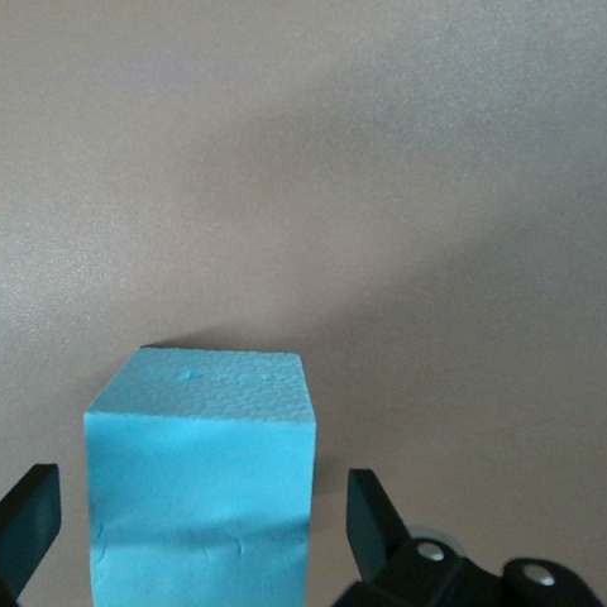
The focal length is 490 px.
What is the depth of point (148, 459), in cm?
12.5
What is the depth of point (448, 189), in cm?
16.4
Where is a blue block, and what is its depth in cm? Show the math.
Location: (201, 435)
Endpoints: (89, 477), (311, 477)
Size in pixels = 311 - 89 = 222 px
Actual size ≈ 5.7 cm
Distance = focal length * actual size / size in pixels = 490 * 5.7 / 222 = 12.6 cm
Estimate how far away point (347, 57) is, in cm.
15.7
